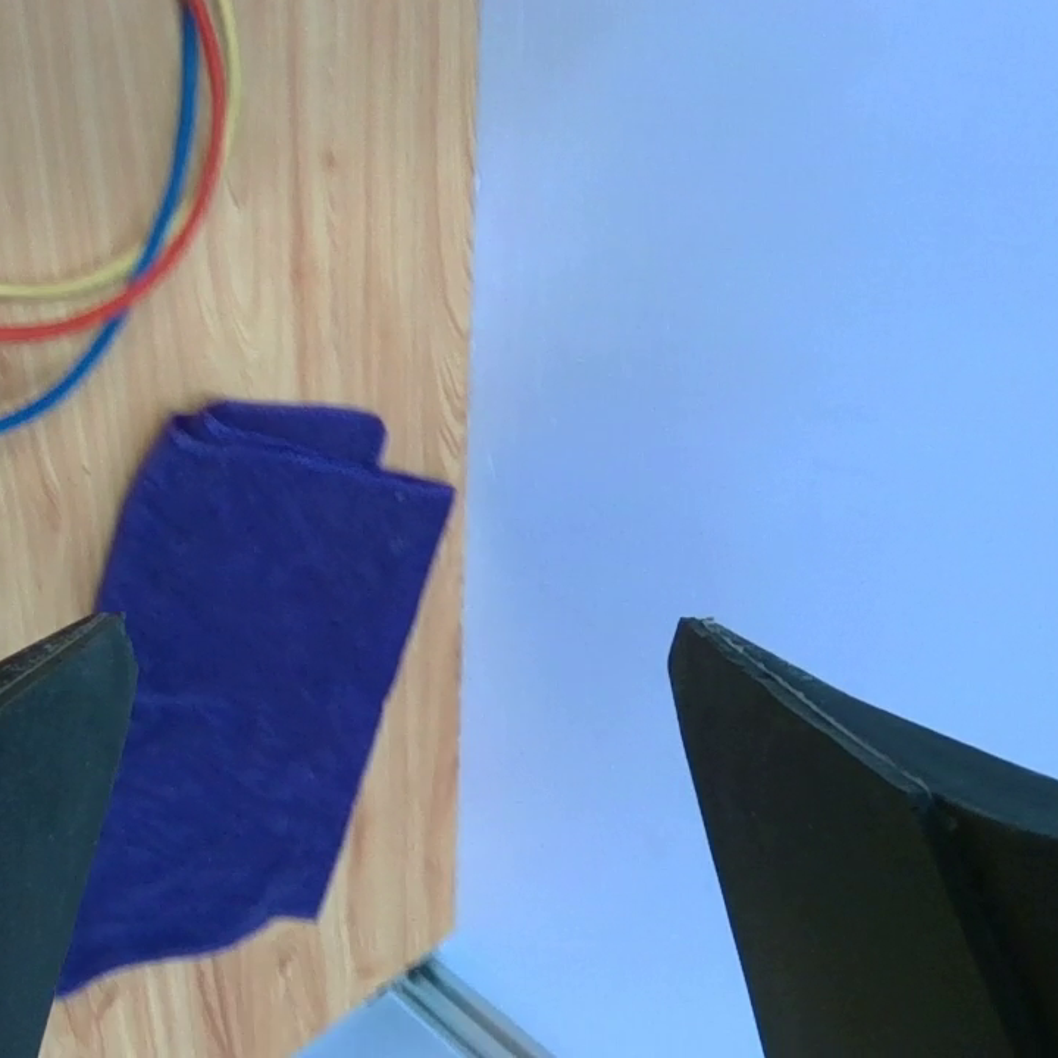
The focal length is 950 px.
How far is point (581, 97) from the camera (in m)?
0.451
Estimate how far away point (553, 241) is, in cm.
48.2
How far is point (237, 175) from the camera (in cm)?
40.5
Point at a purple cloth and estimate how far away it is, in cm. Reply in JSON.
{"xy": [254, 707], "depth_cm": 49.1}
